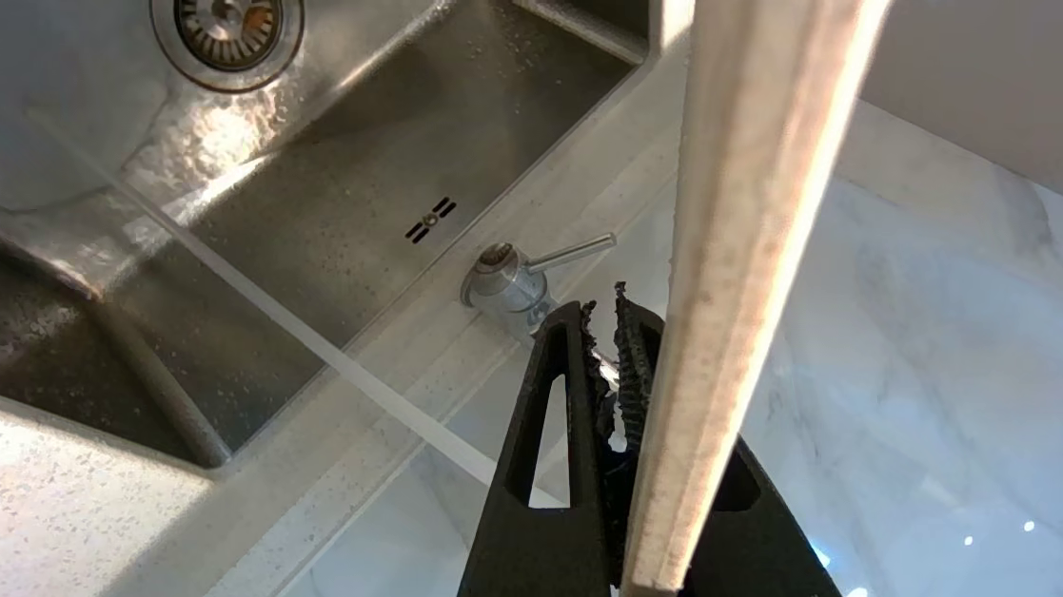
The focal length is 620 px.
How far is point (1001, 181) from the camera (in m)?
0.590
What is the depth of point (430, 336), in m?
0.532
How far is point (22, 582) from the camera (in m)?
0.353
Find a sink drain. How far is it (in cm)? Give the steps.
Position in the image: (227, 39)
Opposite edges: (161, 46), (297, 46)
Size in pixels = 297 − 161 = 136 px
Real size ≈ 10.2 cm
Depth = focal length × real size ÷ size in pixels = 620 × 10.2 ÷ 136 = 46.5 cm
